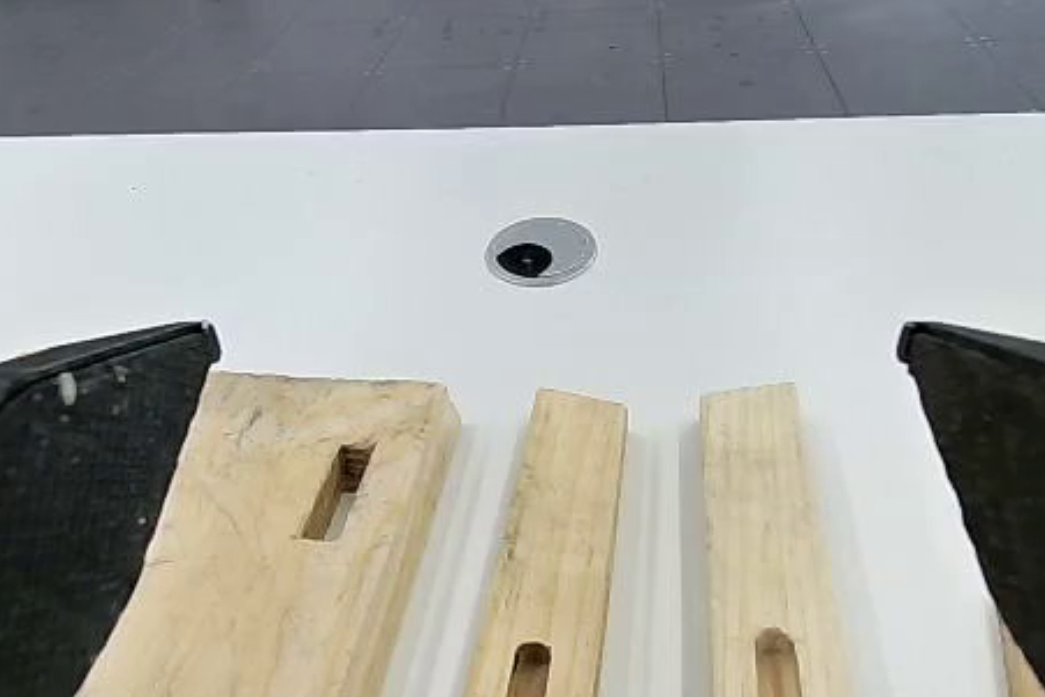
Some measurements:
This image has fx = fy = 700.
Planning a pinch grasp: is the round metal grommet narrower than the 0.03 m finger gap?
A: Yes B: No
B
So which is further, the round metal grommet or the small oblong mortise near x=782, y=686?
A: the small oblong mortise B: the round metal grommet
B
